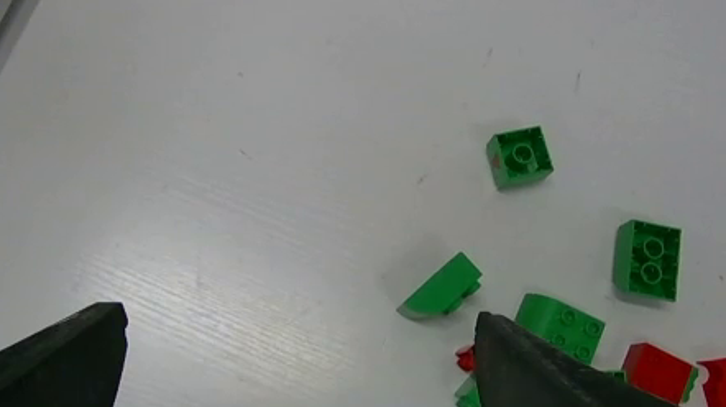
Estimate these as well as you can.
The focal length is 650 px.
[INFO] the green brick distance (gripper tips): 12.8 inches.
